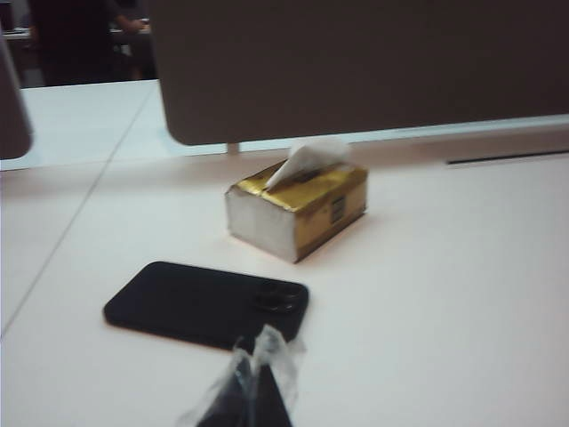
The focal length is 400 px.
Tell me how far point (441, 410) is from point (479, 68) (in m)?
0.598

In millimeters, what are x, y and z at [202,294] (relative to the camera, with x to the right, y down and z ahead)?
(-77, 69, 346)

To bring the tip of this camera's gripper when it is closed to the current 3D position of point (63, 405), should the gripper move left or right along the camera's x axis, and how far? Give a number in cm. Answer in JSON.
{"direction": "left", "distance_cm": 14.1}

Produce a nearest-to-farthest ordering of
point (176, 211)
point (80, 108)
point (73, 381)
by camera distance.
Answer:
point (73, 381) < point (176, 211) < point (80, 108)

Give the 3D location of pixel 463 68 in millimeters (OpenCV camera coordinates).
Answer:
(284, -242, 671)

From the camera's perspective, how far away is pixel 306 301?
339mm

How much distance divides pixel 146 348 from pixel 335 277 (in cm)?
17.3

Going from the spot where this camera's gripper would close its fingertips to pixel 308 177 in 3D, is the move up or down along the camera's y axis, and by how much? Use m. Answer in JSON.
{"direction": "up", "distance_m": 0.078}

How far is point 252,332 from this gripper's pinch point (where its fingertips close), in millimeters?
219

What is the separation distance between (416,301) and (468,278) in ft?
0.208

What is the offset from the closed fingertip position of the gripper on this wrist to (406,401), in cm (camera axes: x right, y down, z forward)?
(8.4, 8.4, 16.9)

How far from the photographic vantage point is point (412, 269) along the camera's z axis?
1.275 ft

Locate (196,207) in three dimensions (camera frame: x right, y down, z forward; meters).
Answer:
(-0.122, -0.009, 0.513)

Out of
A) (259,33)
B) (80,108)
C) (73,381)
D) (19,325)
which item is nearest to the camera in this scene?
(73,381)

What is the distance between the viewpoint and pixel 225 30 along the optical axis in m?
0.581

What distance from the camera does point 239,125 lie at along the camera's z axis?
0.653m

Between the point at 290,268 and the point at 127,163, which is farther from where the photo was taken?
the point at 127,163

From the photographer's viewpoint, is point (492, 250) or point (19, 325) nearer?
point (19, 325)

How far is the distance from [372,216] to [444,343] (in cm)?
20.1

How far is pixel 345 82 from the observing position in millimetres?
648

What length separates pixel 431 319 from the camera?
12.95 inches

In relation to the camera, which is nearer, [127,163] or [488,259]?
[488,259]

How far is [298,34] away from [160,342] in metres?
0.479

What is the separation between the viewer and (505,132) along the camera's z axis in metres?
0.739

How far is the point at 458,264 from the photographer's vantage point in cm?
39.2

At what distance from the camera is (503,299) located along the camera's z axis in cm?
34.7

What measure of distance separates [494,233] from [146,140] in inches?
23.98
